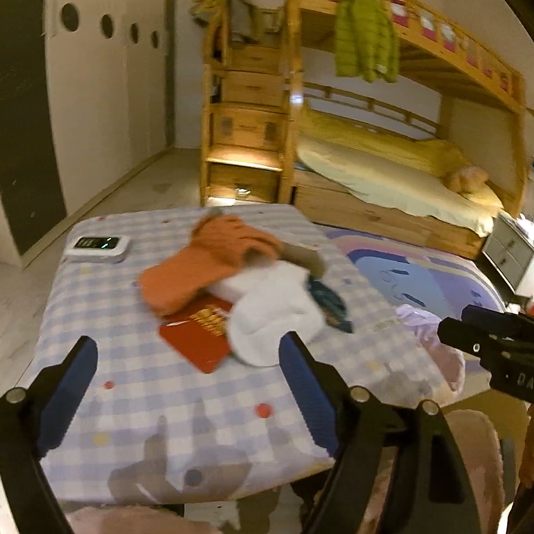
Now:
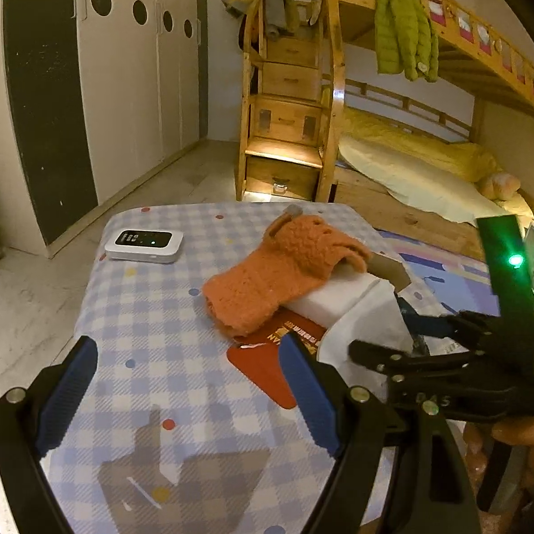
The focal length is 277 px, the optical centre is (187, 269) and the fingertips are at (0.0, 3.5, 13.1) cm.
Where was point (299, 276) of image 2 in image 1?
[215, 265]
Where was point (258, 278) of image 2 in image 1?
[183, 269]
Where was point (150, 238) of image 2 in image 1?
[102, 242]
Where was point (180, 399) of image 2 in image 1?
[119, 365]
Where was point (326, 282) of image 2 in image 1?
[239, 269]
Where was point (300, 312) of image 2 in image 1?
[219, 295]
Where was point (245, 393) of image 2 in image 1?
[171, 360]
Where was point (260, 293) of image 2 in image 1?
[183, 280]
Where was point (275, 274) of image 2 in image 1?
[197, 265]
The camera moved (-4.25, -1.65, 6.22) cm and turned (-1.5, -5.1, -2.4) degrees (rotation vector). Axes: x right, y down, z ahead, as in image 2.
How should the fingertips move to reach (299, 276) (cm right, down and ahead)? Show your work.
Same point in image 1: (215, 265)
Lens distortion: too large to triangulate
Depth ≈ 23.6 cm
Right of the camera ≈ 10.1 cm
Down from the camera ≈ 0.7 cm
From the fingertips = (right, down, depth) - fingertips = (10.1, 0.7, 23.6) - (0.0, 3.5, 13.1) = (10.1, -2.8, 10.5) cm
Between the fingers? no
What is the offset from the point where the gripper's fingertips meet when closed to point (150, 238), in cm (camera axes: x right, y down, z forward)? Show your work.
Same point in image 1: (102, 242)
Lens distortion: too large to triangulate
Depth ≈ 35.4 cm
Right of the camera = (x - centre x) × depth / focal length = (150 - 187) × 35.4 / 277 = -4.7 cm
Down from the camera = (y - centre y) × depth / focal length = (238 - 269) × 35.4 / 277 = -4.0 cm
From the fingertips = (right, down, depth) - fingertips = (-4.7, -4.0, 35.4) - (0.0, 3.5, 13.1) = (-4.7, -7.5, 22.3) cm
Between the fingers? no
